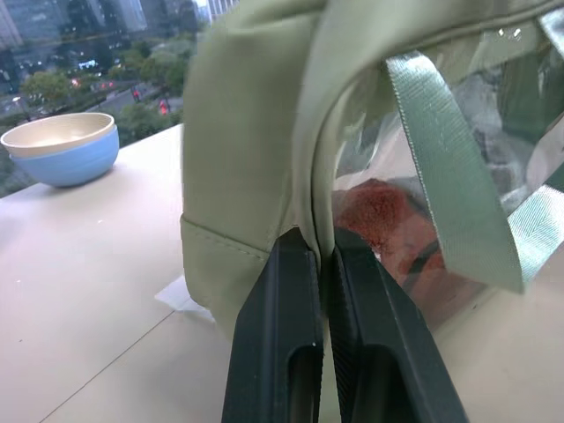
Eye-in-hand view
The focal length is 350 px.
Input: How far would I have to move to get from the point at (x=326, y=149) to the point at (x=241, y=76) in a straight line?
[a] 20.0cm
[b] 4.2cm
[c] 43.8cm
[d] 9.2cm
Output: [b] 4.2cm
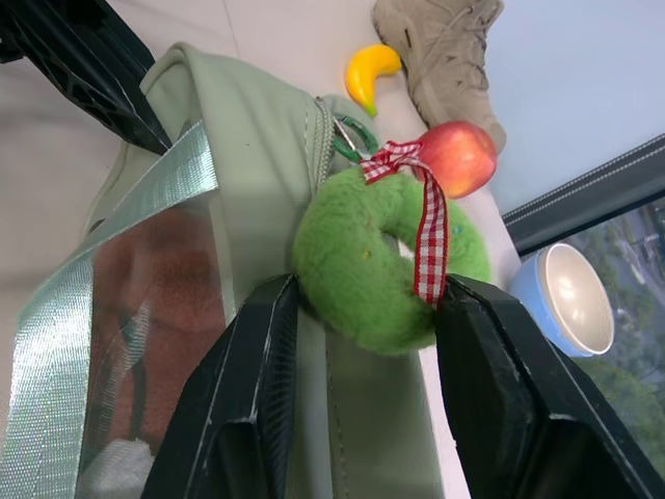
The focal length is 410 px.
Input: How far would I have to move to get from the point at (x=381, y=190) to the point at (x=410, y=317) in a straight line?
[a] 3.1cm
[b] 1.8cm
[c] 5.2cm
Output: [a] 3.1cm
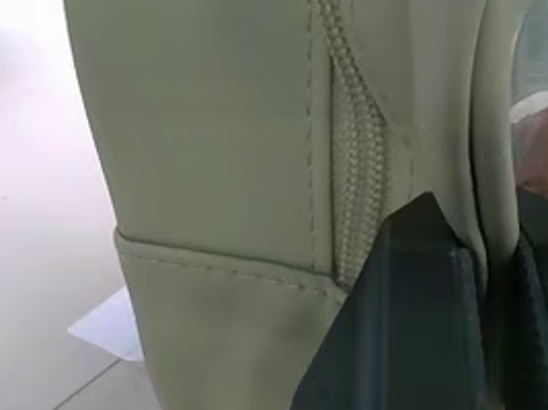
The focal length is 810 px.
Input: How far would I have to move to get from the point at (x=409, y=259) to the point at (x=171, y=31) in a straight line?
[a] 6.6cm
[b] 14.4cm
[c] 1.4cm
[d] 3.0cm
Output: [a] 6.6cm
